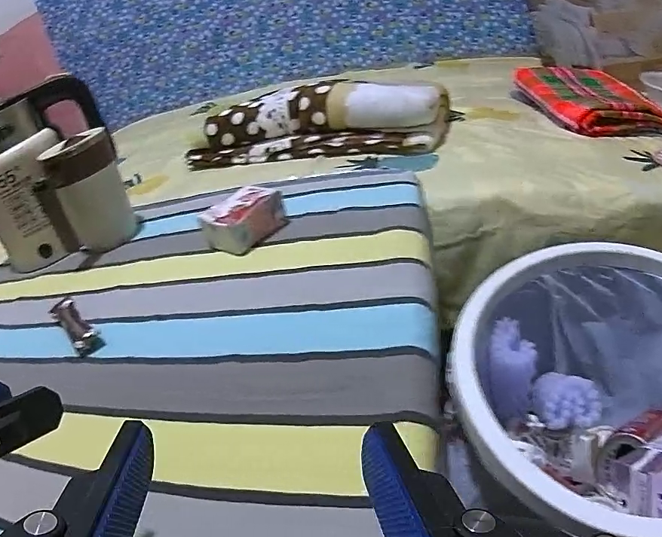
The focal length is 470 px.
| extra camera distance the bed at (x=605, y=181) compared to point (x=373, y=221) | 6 in |
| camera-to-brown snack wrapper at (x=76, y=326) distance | 14 in |
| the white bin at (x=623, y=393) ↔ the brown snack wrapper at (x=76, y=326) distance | 19 in |
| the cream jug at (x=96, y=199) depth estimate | 18 in |
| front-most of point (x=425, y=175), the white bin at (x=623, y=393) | The white bin at (x=623, y=393) |
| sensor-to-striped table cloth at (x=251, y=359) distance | 11 in |
